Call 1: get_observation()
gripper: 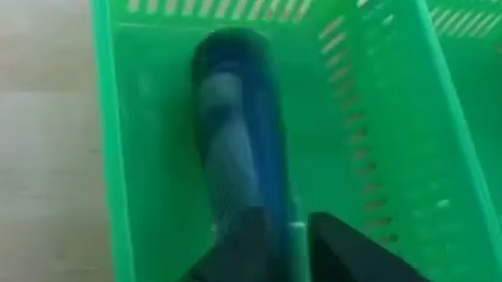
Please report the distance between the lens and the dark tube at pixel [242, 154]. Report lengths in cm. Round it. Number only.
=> 14
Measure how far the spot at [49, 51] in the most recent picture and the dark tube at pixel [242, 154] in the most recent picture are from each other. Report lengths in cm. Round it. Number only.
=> 9
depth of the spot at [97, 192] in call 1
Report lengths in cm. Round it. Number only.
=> 17
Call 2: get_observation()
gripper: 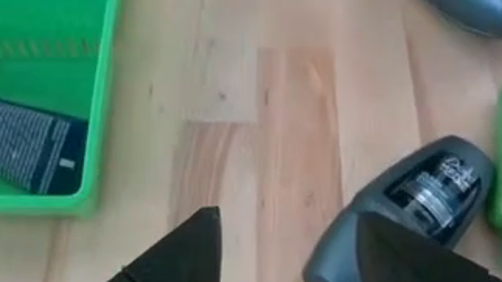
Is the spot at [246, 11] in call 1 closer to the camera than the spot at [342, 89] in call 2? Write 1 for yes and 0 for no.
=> 1
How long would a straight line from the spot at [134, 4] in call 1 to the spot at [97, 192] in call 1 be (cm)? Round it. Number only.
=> 7
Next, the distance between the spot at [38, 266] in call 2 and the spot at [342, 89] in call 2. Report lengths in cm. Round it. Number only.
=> 18
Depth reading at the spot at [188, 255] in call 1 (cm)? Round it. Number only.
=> 18
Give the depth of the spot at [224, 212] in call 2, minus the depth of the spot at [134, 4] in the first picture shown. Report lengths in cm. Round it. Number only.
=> 6
